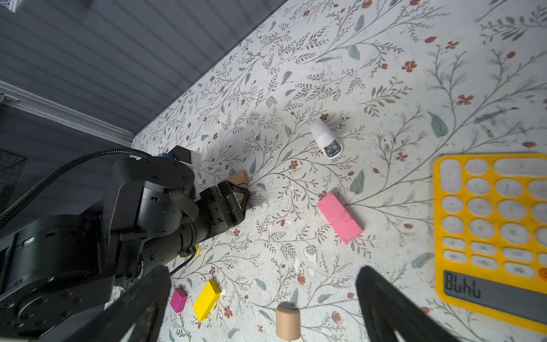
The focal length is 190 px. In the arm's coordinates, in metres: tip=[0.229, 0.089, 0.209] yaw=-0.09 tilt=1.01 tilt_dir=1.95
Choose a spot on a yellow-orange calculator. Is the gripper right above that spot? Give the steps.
Yellow-orange calculator: at (487, 231)
Where the gripper would land: (352, 259)
Error right in the image ≈ 0.126 m
Error up in the image ≈ 0.024 m
Image right, in the arm's axes = (cos(yaw), sin(yaw)) = (cos(-0.09), sin(-0.09)) = (0.996, -0.090)
Image up, in the arm's axes = (-sin(yaw), cos(yaw)) = (0.090, 0.996)
Move = error right × image right + error up × image up = 0.126 × (0.996, -0.090) + 0.024 × (0.090, 0.996) = (0.128, 0.013) m
Goal = tip + move = (0.229, 0.089) + (0.128, 0.013) = (0.357, 0.102) m
Distance to move = √(0.128² + 0.013²) = 0.129 m
Lined up (within 0.02 m)? 0.129 ≥ 0.02, so no
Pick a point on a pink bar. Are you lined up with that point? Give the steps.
Pink bar: at (339, 217)
Where the gripper would land: (352, 259)
Error right in the image ≈ -0.004 m
Error up in the image ≈ 0.049 m
Image right, in the arm's axes = (cos(yaw), sin(yaw)) = (cos(-0.09), sin(-0.09)) = (0.996, -0.090)
Image up, in the arm's axes = (-sin(yaw), cos(yaw)) = (0.090, 0.996)
Move = error right × image right + error up × image up = -0.004 × (0.996, -0.090) + 0.049 × (0.090, 0.996) = (0.000, 0.049) m
Goal = tip + move = (0.229, 0.089) + (0.000, 0.049) = (0.229, 0.138) m
Distance to move = √(0.000² + 0.049²) = 0.049 m
Lined up (within 0.02 m)? 0.049 ≥ 0.02, so no
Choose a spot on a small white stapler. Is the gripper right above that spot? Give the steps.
Small white stapler: at (325, 138)
Where the gripper would land: (352, 259)
Error right in the image ≈ 0.000 m
Error up in the image ≈ 0.144 m
Image right, in the arm's axes = (cos(yaw), sin(yaw)) = (cos(-0.09), sin(-0.09)) = (0.996, -0.090)
Image up, in the arm's axes = (-sin(yaw), cos(yaw)) = (0.090, 0.996)
Move = error right × image right + error up × image up = 0.000 × (0.996, -0.090) + 0.144 × (0.090, 0.996) = (0.013, 0.143) m
Goal = tip + move = (0.229, 0.089) + (0.013, 0.143) = (0.242, 0.232) m
Distance to move = √(0.013² + 0.143²) = 0.144 m
Lined up (within 0.02 m)? 0.144 ≥ 0.02, so no
